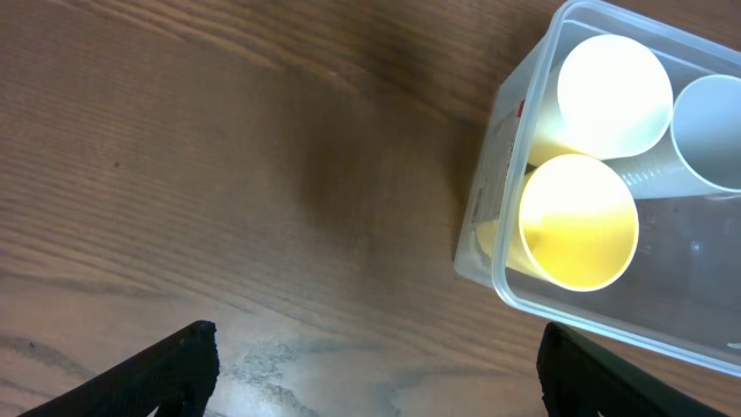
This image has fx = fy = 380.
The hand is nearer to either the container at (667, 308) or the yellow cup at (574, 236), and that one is the yellow cup.
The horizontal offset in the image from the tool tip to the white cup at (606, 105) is fourteen centimetres to the right.
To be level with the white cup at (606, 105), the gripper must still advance sixteen centimetres.
